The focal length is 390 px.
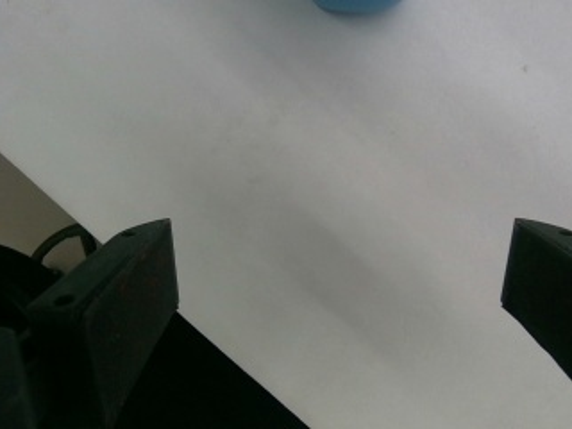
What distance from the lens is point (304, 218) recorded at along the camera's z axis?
157 mm

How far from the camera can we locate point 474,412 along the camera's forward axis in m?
0.156

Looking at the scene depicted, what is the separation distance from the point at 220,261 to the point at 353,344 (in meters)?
0.064

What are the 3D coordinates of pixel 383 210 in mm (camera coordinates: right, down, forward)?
(39, -2, 153)

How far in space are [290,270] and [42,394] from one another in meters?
0.104

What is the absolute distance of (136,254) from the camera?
7.9cm

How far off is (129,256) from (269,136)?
9.0 cm

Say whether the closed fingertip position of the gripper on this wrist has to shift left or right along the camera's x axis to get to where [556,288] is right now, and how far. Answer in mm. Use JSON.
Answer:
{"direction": "right", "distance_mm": 42}

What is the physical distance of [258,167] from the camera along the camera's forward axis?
157 mm

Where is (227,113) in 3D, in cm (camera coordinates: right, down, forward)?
(-2.3, -4.0, 15.6)

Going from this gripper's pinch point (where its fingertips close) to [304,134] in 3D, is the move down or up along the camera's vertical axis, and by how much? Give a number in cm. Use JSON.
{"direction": "up", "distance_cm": 3.8}

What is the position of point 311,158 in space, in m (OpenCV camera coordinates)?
(0.011, -0.022, 0.154)

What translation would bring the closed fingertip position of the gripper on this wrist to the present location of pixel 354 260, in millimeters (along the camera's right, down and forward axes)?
(13, 12, 44)

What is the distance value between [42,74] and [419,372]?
7.72 inches

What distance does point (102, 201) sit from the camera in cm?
16.4

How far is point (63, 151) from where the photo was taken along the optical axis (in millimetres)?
163

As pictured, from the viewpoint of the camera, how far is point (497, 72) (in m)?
0.145

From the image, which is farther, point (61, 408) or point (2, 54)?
point (2, 54)

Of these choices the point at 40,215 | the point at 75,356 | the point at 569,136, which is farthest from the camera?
the point at 40,215

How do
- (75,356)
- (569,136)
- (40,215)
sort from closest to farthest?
(75,356), (569,136), (40,215)

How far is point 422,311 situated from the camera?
0.509 feet

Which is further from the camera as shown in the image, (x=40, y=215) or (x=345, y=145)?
(x=40, y=215)

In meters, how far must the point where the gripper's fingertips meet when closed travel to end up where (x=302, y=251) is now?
0.047

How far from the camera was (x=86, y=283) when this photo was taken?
0.068m

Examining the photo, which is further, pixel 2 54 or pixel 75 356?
pixel 2 54

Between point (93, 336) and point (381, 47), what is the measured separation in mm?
137

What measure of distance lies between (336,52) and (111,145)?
98 mm
